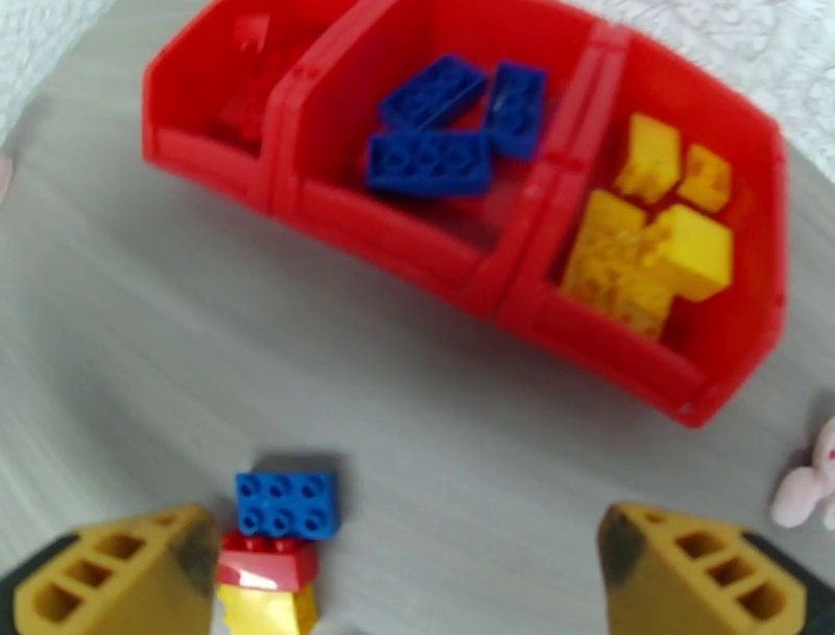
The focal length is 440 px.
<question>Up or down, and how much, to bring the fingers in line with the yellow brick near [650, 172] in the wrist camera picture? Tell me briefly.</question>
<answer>About 6.4 cm up.</answer>
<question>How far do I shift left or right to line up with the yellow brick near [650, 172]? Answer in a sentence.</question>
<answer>That's 12.9 cm to the right.</answer>
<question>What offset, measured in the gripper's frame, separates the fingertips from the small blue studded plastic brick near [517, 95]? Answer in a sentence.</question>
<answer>It's 5.9 cm to the right, 9.8 cm up and 20.3 cm forward.</answer>
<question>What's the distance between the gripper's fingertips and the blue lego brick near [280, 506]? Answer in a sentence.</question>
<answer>Distance is 12.2 cm.</answer>
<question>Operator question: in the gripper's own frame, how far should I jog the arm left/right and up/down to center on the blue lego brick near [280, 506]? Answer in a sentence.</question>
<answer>Aligning the claw with the blue lego brick near [280, 506] in the end effector's frame takes 6.5 cm to the left and 7.8 cm down.</answer>
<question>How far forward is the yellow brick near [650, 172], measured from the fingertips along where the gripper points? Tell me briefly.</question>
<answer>16.0 cm or so.</answer>
